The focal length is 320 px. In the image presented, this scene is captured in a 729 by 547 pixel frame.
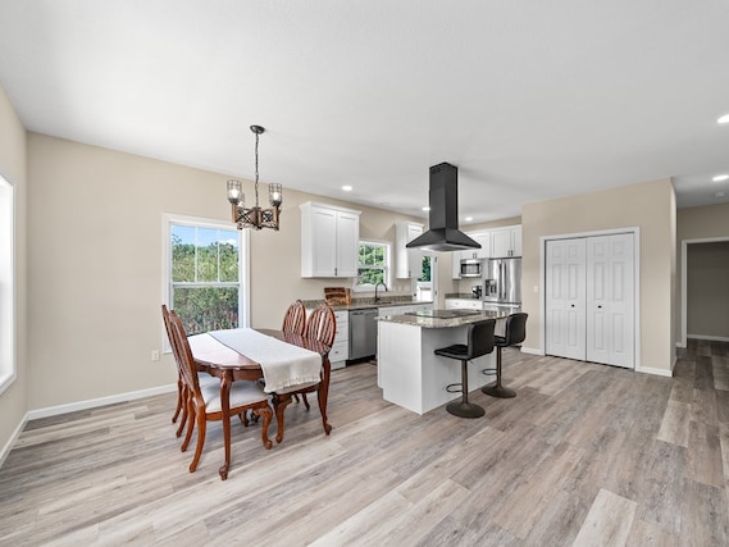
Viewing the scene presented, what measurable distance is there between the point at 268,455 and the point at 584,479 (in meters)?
2.18

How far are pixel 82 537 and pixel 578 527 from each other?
2572 mm

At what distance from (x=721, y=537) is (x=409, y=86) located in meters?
3.14

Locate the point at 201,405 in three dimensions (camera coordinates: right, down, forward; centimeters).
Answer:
(-109, 89, 225)

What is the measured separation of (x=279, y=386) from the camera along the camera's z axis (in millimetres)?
2328

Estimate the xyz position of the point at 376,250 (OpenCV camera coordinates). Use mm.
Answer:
(243, -439, 6125)

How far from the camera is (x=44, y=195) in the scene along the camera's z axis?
3.21 m

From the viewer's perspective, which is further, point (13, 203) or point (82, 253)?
point (82, 253)

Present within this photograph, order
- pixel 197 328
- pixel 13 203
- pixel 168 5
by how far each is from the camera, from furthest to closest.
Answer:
pixel 197 328
pixel 13 203
pixel 168 5

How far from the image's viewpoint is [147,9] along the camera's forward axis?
5.54 ft

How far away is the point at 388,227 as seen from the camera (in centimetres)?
623

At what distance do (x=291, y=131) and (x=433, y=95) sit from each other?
1339mm

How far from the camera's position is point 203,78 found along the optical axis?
2.26 m

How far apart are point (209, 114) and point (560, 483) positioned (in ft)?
12.3

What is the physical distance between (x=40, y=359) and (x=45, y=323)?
13.1 inches

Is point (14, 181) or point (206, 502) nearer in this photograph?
point (206, 502)

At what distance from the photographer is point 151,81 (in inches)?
90.7

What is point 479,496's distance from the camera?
1.92m

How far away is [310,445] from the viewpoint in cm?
257

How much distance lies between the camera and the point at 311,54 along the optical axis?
1974 millimetres

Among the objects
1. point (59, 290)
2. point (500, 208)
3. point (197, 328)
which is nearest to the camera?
point (59, 290)

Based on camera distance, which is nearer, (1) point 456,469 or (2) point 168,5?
(2) point 168,5

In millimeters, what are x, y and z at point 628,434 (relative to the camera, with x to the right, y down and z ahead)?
(2197, 1339, 2566)
